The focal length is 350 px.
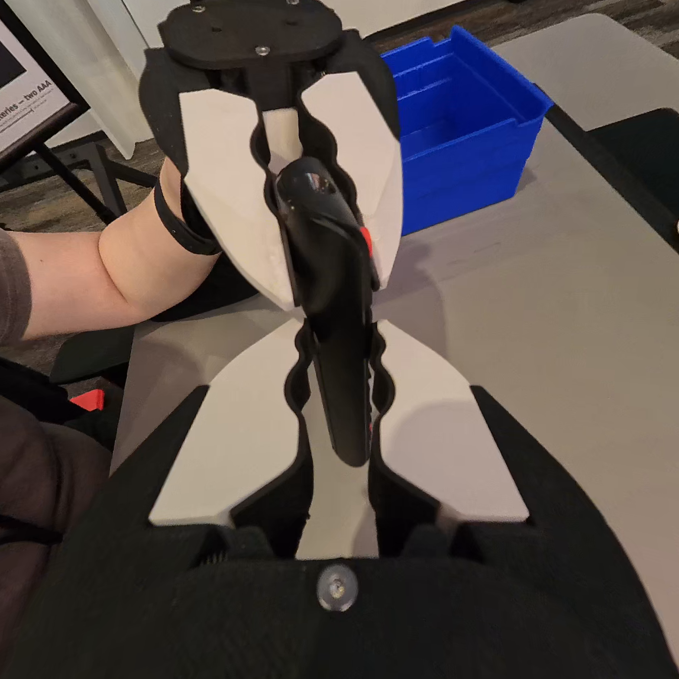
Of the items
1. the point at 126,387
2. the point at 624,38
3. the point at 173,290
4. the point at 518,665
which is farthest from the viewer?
the point at 624,38

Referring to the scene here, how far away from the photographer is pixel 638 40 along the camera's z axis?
1.630 feet

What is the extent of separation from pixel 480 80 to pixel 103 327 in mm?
505

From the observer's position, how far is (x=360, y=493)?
0.924 ft

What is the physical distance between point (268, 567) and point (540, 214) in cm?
43.8

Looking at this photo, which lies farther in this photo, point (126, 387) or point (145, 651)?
point (126, 387)

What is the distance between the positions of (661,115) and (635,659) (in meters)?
0.59

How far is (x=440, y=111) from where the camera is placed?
1.605 feet

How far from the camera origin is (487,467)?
7.2 centimetres

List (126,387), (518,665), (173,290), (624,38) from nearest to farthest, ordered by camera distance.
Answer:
(518,665) → (173,290) → (126,387) → (624,38)

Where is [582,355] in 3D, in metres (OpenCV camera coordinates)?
(0.207, 0.014, 0.296)

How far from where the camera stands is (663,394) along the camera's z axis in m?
0.27

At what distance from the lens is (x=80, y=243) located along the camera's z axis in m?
0.34

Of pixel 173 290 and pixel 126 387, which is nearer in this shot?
pixel 173 290

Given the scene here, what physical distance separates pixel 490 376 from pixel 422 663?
29.0 cm

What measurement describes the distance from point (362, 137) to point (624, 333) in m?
0.30

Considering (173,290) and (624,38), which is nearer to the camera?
(173,290)

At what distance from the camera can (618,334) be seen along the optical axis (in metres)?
0.30

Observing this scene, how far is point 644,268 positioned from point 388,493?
38.4 centimetres

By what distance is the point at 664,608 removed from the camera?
0.21 meters

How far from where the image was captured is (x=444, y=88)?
46.6cm

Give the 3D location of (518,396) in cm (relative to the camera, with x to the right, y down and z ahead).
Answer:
(15.0, 4.9, 29.1)

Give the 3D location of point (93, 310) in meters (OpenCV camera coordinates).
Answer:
(-0.249, -0.028, 0.355)
